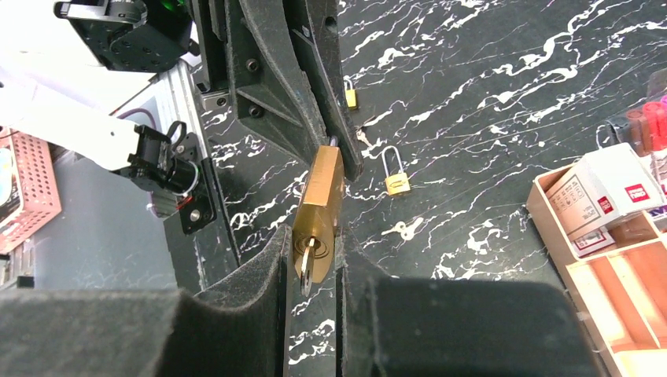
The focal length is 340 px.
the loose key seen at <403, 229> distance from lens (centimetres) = 45
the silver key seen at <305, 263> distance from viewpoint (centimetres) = 12
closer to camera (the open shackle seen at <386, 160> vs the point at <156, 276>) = open shackle seen at <386, 160>
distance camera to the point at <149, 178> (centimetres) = 52
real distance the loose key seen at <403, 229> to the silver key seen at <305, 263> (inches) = 13
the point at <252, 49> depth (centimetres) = 18
